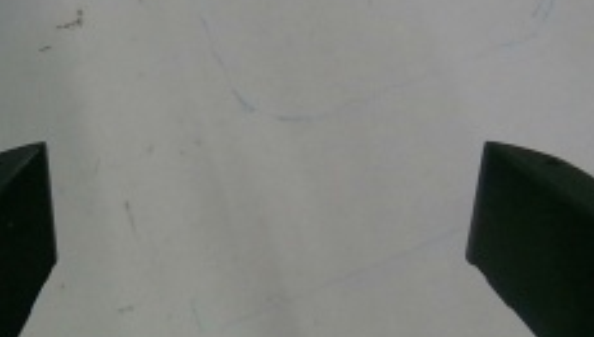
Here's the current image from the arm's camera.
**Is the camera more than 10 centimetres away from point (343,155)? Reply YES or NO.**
YES

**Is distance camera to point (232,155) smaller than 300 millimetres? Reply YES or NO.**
YES

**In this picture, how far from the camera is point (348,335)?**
About 25.2 centimetres

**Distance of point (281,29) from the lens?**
About 27.0 centimetres

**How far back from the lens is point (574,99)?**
About 29.1 centimetres

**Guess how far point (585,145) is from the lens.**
About 28.7 centimetres

